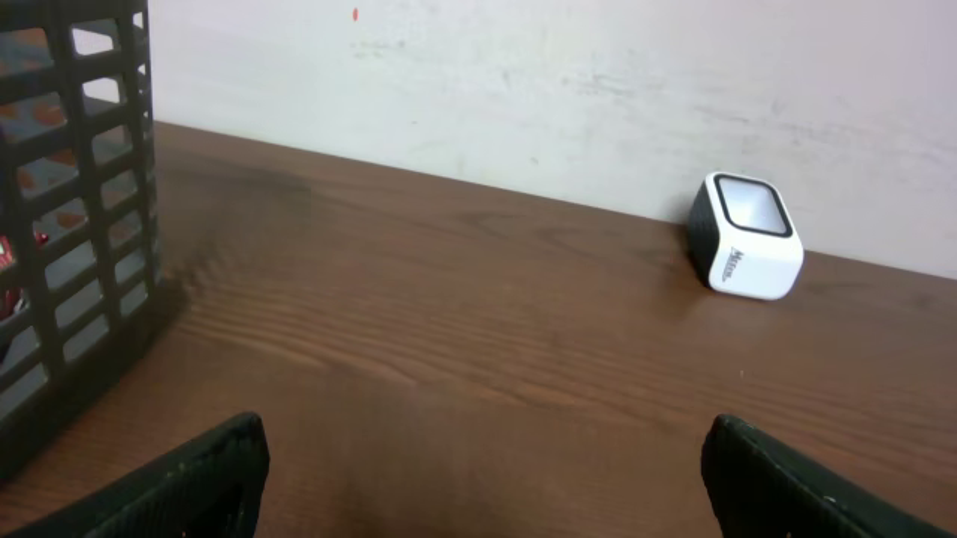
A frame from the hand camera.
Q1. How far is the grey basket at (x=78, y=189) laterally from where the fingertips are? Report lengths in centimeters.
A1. 17.3 cm left.

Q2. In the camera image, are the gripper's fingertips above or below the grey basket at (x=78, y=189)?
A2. Below.

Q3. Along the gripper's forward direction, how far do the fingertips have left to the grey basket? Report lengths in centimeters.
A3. About 12.9 cm.

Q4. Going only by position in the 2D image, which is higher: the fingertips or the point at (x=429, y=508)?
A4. The fingertips.

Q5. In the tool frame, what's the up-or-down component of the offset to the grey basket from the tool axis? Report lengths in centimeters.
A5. 1.2 cm up.

